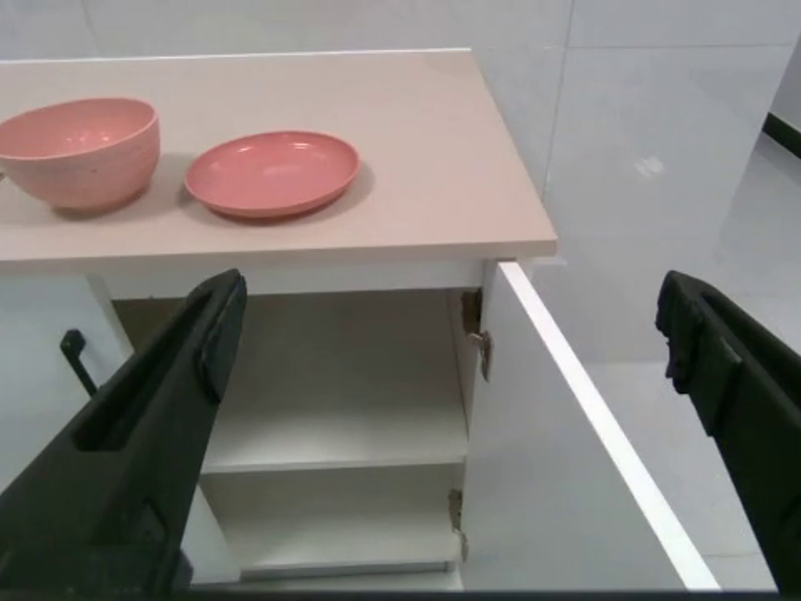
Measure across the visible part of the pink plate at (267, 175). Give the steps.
Actual span ~ 16.9 cm
Endpoints: (187, 175), (356, 175)
Span in the image = 356 - 187 = 169 px
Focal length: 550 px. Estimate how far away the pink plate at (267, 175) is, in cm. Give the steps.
Depth = focal length * actual span / span in the image = 550 * 16.9 / 169 = 55.0 cm
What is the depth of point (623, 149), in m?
1.07
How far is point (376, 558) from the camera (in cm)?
88.6
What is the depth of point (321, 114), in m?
0.70
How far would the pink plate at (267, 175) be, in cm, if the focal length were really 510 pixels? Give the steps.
Depth = focal length * actual span / span in the image = 510 * 16.9 / 169 = 51.0 cm
